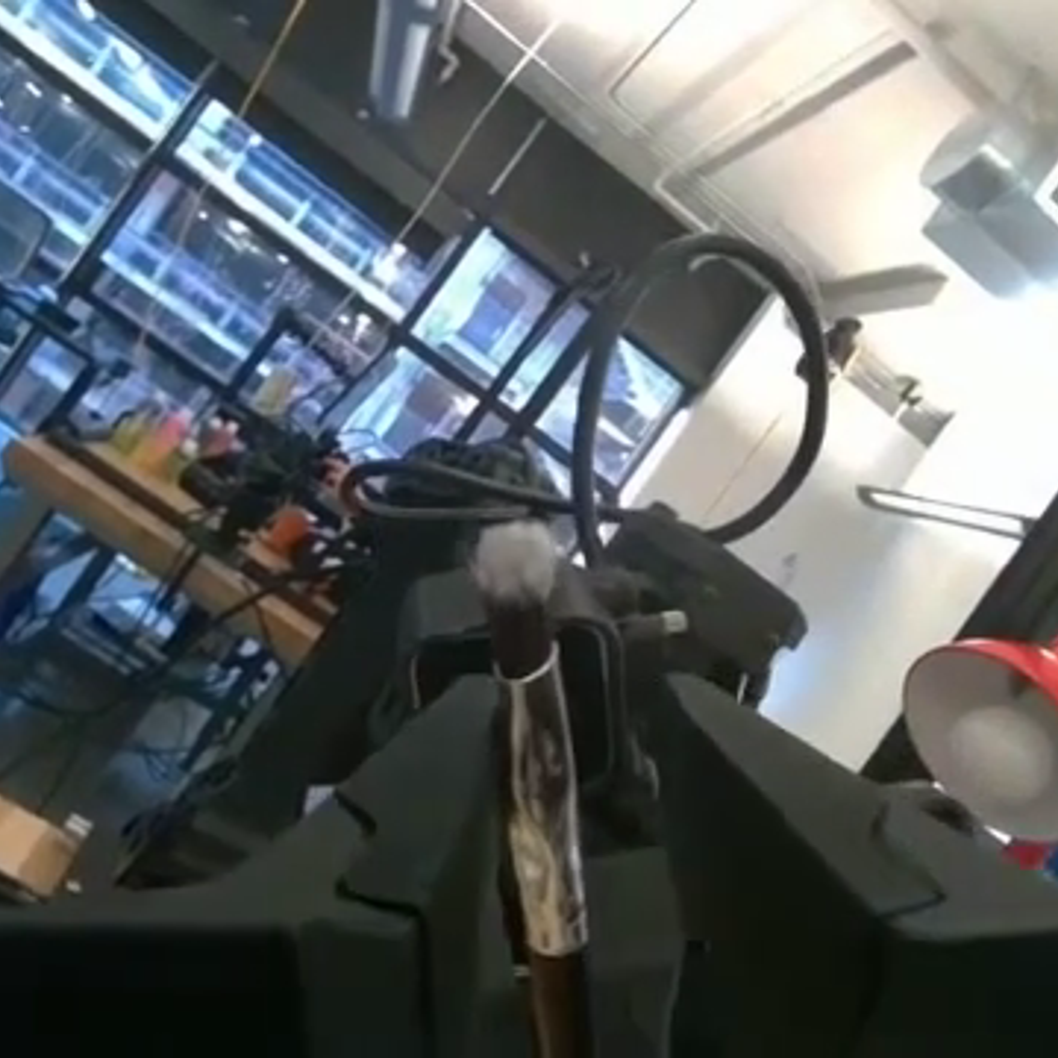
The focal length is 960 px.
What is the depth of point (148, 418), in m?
2.162
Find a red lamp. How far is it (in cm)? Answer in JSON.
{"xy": [1024, 715], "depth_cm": 54.0}
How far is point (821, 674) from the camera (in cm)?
450.5
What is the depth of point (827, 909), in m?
0.066
